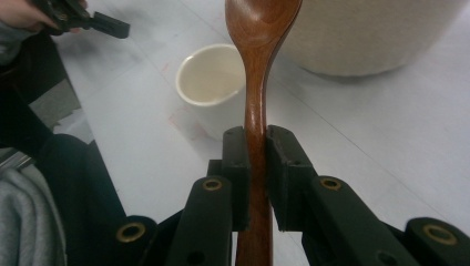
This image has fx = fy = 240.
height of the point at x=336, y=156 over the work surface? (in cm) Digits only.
0.0
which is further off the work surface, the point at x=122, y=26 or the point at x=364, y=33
point at x=364, y=33
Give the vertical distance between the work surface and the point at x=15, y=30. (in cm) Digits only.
6.1
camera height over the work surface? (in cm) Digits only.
20.8
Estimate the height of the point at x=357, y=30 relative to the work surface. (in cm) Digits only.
7.4
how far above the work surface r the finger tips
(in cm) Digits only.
10.6
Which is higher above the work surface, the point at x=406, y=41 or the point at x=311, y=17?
point at x=311, y=17
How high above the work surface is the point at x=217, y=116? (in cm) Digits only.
5.3
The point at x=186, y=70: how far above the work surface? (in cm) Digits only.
6.5
